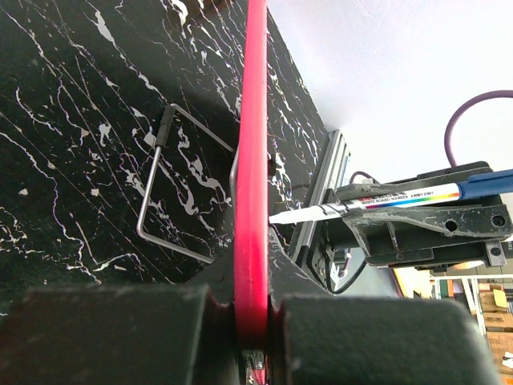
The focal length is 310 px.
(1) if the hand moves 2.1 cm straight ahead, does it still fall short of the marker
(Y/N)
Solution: Y
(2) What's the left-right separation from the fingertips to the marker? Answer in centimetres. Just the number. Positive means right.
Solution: 14.8
